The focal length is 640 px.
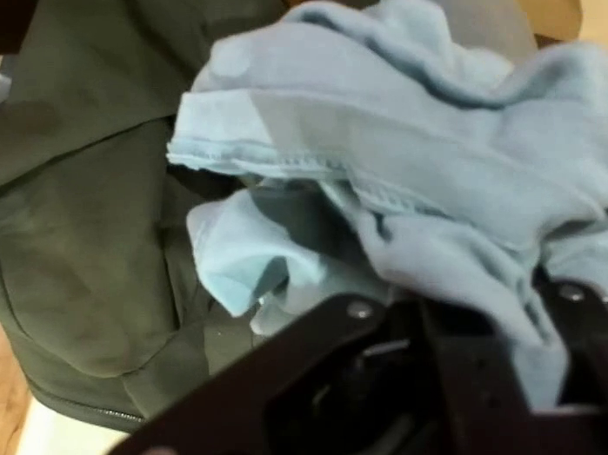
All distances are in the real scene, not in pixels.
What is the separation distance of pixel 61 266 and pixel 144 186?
7.4cm

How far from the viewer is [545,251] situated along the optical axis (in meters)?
0.15

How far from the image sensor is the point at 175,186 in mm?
419

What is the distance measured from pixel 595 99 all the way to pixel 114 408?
491 millimetres

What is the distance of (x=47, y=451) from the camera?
581 millimetres

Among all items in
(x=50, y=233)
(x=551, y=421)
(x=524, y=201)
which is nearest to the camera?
(x=551, y=421)

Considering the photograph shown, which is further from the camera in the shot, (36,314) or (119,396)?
(119,396)

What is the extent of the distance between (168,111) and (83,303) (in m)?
0.13

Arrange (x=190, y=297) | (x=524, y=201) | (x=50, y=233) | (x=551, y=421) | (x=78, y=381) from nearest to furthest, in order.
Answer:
(x=551, y=421) → (x=524, y=201) → (x=190, y=297) → (x=50, y=233) → (x=78, y=381)

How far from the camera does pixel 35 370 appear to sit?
1.800 ft

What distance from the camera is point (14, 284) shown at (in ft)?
1.43

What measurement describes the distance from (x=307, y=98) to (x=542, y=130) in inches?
2.28

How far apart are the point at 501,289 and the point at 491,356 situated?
0.03 m

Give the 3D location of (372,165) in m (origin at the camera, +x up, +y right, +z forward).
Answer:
(0.015, 0.017, 0.152)

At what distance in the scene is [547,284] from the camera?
0.428 ft

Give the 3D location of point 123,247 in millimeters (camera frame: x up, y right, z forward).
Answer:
(-12, -108, 399)

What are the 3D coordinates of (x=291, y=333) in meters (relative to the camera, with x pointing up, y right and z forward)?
(-0.019, -0.002, 0.115)

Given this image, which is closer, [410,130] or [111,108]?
[410,130]

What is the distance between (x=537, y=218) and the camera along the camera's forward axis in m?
0.14

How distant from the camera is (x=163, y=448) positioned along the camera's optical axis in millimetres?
90

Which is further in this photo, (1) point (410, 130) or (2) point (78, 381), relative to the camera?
(2) point (78, 381)

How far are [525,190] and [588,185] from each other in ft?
0.05

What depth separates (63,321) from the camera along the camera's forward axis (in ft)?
1.36
